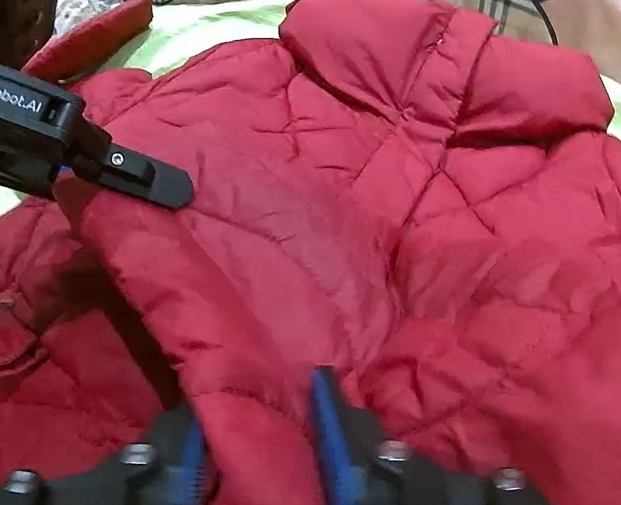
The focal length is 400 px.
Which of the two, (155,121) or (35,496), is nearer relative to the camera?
(35,496)

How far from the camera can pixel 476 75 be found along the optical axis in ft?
0.704

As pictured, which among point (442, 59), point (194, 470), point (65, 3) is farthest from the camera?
point (65, 3)

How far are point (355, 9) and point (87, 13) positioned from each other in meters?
0.437

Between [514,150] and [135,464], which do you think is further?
[514,150]

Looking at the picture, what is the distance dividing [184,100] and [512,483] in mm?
233

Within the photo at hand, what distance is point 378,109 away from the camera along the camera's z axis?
0.770 feet

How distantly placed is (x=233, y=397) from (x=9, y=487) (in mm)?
60

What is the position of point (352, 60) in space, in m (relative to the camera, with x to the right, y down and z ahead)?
(0.031, -0.127, 0.240)

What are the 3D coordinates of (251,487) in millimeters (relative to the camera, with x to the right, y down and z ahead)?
(-12, 55, 80)

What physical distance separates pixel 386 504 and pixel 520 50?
0.860 feet

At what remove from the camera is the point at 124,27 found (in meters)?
0.352

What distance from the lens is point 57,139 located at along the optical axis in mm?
92

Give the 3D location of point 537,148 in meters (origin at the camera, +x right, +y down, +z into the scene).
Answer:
(0.139, -0.063, 0.205)

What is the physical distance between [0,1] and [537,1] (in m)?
0.358

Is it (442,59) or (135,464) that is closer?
(135,464)

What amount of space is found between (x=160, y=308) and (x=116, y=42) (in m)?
0.392

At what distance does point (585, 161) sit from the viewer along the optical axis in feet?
0.608

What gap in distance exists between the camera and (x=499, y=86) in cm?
20.8

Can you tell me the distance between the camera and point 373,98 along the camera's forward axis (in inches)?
9.40

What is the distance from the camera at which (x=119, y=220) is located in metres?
0.121

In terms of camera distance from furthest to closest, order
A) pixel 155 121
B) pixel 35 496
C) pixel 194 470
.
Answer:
pixel 155 121 > pixel 194 470 > pixel 35 496

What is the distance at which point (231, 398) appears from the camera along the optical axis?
9.5cm
